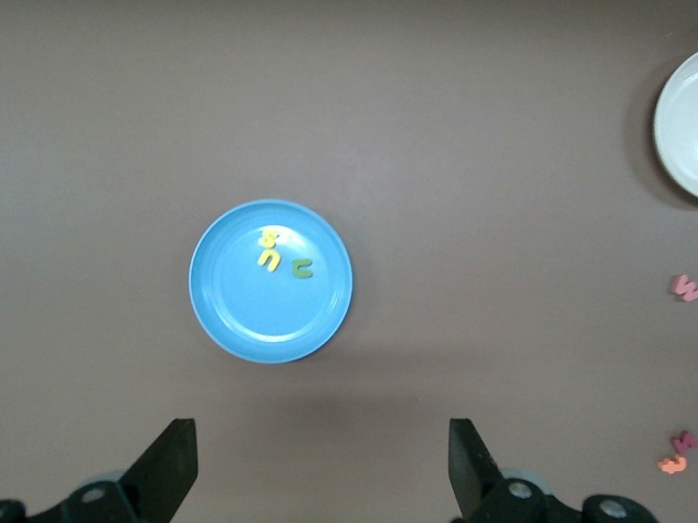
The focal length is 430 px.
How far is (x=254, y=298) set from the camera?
0.534 m

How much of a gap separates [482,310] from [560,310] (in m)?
0.100

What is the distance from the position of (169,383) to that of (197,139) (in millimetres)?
312

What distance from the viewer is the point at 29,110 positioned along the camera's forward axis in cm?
54.0

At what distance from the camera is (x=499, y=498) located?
101 millimetres

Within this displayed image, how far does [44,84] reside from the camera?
53.9 centimetres

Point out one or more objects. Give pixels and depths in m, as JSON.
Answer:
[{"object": "blue plate", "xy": [249, 322], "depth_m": 0.534}]

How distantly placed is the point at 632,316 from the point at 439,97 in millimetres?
371

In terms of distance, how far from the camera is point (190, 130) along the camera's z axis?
53.9cm

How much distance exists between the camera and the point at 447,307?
0.540 meters

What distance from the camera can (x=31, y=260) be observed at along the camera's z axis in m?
0.544

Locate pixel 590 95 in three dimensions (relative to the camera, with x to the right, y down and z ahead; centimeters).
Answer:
(30.3, -20.9, 53.3)

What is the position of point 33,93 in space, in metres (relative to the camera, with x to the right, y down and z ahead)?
(-0.398, -0.212, 0.540)

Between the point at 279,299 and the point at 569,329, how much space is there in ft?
1.209

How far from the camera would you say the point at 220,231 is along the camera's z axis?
0.524 metres
